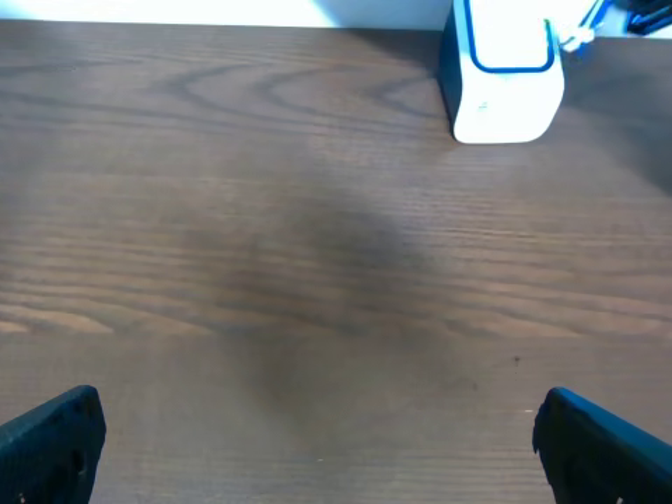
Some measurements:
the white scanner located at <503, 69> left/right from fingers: 6.1 in right
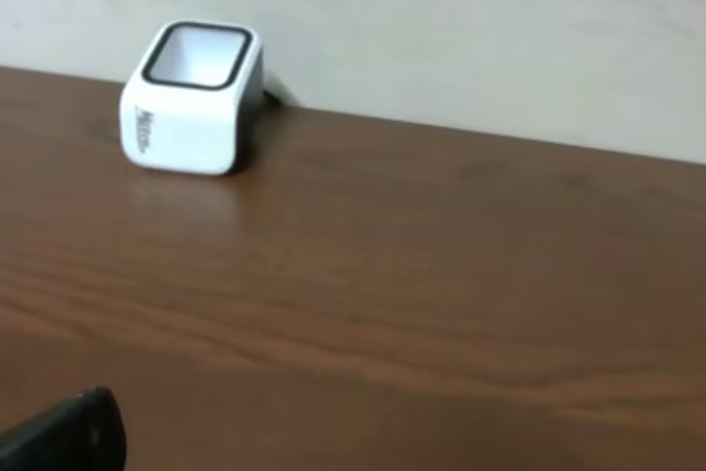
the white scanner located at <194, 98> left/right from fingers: 6.9 in left
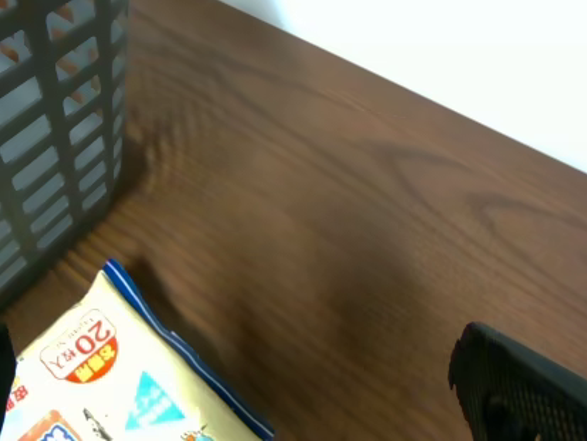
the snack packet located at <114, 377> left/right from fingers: 2.4 in left
